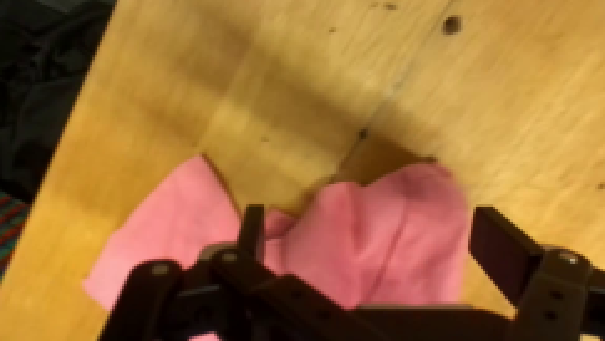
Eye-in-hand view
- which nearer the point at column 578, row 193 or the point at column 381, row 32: point at column 381, row 32
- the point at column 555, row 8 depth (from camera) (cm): 19.9
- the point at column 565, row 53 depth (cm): 20.7
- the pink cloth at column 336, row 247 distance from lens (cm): 21.3
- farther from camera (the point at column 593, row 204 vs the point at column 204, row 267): point at column 593, row 204
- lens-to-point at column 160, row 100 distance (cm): 20.7
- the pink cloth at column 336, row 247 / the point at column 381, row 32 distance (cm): 11.6
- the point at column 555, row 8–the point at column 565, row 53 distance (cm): 2.5
